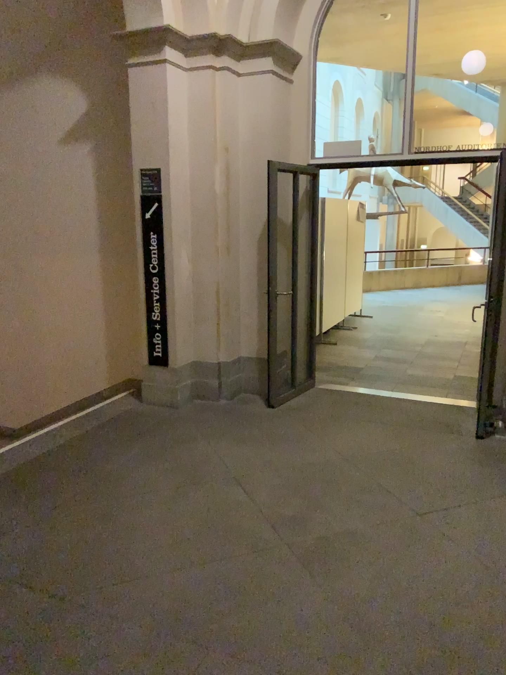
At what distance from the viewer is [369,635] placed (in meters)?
2.29

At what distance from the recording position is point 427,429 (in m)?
4.45

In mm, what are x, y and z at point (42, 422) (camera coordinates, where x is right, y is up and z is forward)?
(-1764, -719, 4676)

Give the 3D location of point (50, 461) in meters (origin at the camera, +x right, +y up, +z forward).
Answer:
(-1.42, -0.88, 3.92)

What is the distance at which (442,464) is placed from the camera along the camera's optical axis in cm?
385

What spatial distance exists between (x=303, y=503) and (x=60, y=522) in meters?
1.39

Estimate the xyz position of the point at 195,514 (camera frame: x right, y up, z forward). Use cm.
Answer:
(-34, -103, 323)

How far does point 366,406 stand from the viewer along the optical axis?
196 inches

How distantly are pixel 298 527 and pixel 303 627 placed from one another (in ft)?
2.55

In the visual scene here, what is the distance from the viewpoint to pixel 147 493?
3.47 m

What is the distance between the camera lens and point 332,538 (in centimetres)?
299

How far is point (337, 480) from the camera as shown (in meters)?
3.64

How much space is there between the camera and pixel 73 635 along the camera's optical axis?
230 cm

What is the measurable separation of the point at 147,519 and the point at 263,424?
5.33ft

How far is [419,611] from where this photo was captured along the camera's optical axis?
2432 millimetres

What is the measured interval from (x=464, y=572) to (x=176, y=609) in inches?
53.9

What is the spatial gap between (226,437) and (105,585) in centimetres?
184
